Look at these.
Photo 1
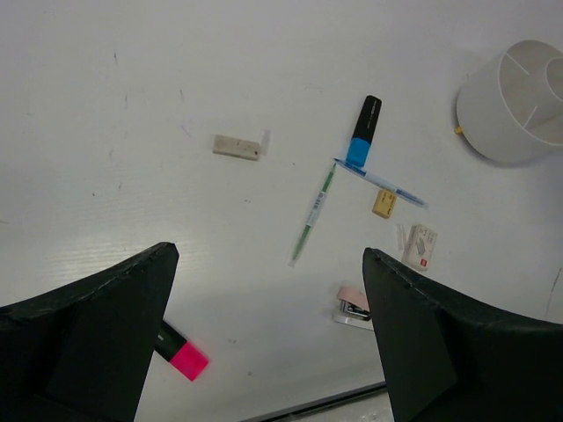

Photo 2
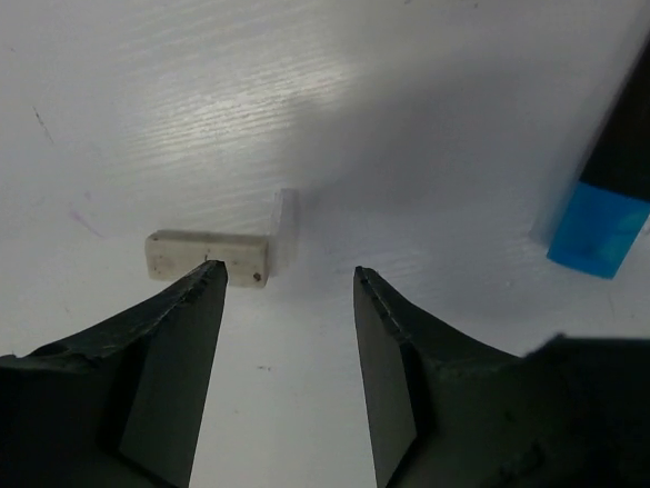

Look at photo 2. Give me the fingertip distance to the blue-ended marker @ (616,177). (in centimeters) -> 12.1
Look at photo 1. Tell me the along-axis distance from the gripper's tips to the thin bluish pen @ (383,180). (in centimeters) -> 24.6
